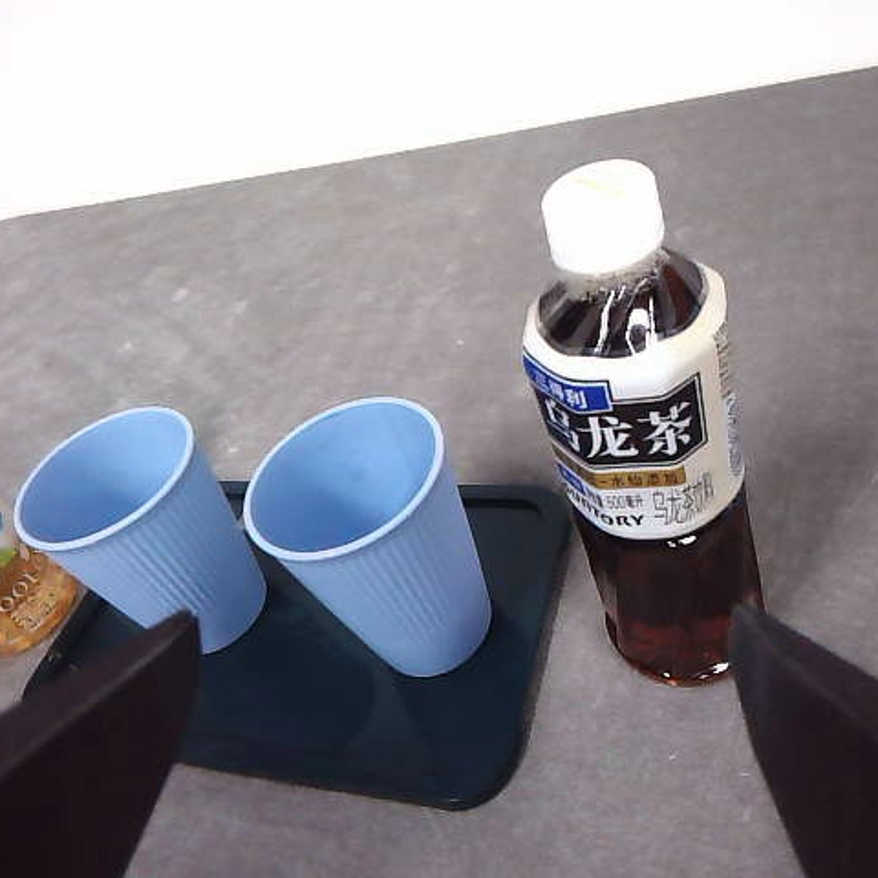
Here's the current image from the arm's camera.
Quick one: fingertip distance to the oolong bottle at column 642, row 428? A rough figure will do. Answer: 12cm
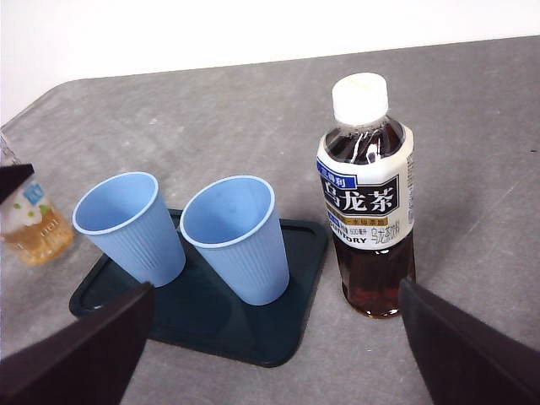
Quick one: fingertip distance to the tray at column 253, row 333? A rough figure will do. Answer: 24cm
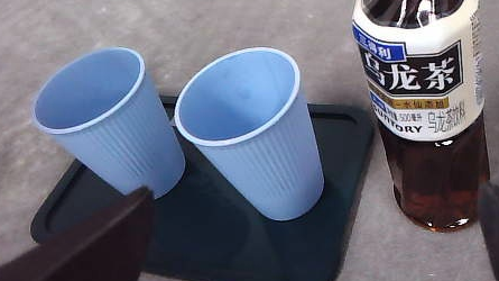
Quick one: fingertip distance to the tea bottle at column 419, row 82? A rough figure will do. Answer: 13cm
